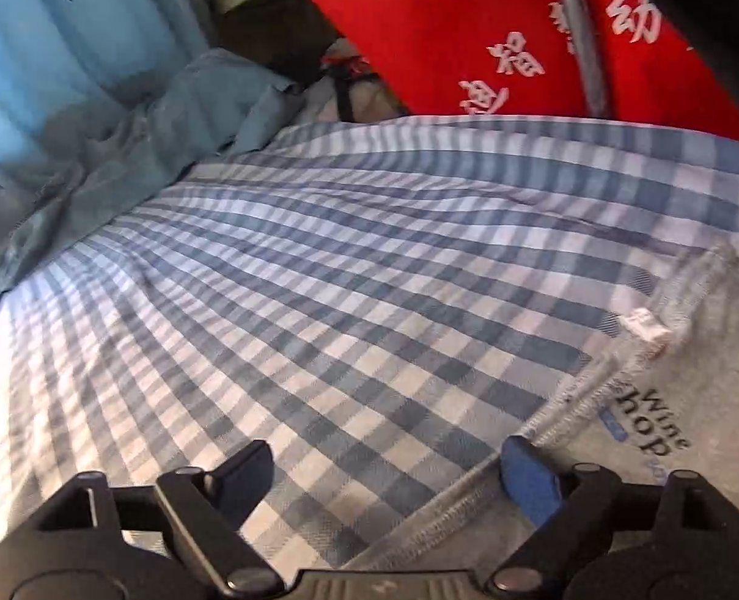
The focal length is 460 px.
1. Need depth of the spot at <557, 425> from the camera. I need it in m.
Looks like 0.145 metres.
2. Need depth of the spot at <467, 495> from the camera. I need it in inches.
I'd say 5.1 inches.
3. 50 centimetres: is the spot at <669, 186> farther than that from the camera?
no
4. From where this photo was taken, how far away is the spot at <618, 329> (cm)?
About 18.1 centimetres from the camera.
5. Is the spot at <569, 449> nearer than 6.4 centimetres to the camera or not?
no
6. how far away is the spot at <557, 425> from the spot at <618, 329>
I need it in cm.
6.6 centimetres or so.
